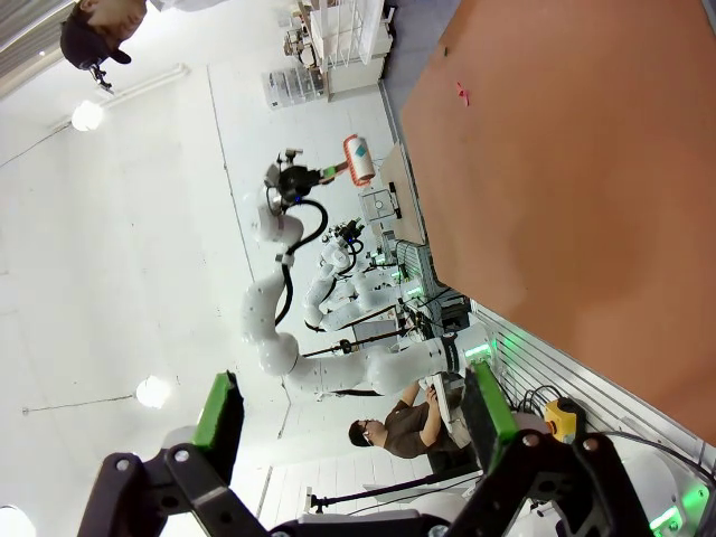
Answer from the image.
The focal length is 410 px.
Q1. I want to know how far the surface at (583,255) is from the camera.
A1. 0.45 metres

Q2. I need the actual distance from the surface at (662,363) to the surface at (530,242), not the on-screen one.
A2. 0.32 metres

Q3. what depth is the surface at (194,387) at
A3. 3.67 metres

